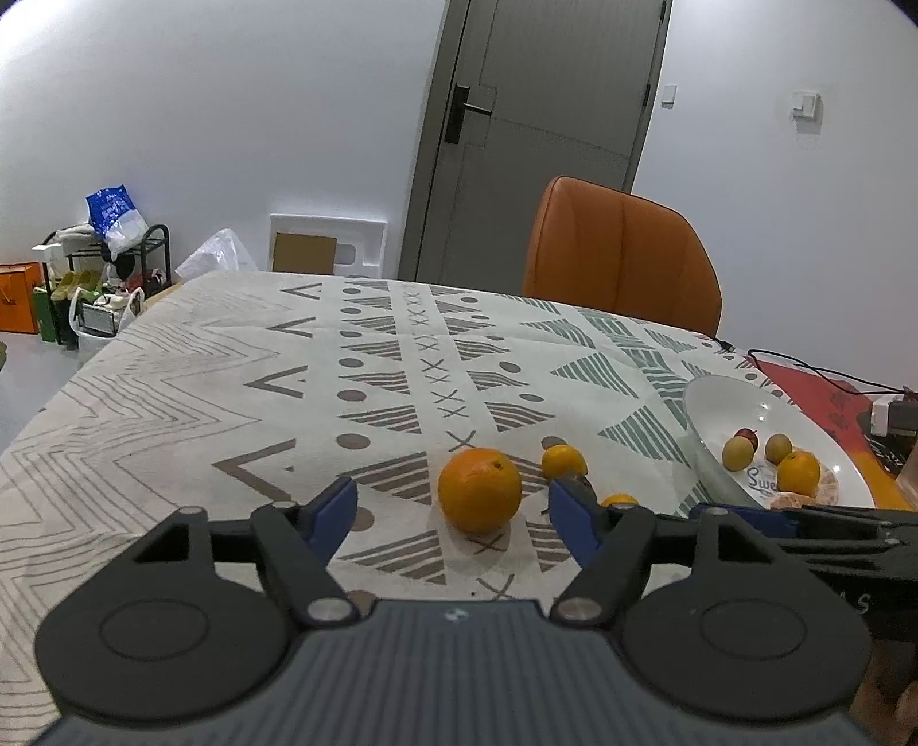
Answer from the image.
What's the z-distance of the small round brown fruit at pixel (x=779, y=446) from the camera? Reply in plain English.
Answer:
I'd estimate 11 inches.
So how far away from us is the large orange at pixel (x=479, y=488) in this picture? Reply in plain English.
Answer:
7 inches or so.
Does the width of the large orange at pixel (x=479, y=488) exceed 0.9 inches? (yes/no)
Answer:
Yes
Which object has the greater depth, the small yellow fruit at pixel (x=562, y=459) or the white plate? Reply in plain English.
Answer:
The white plate is farther.
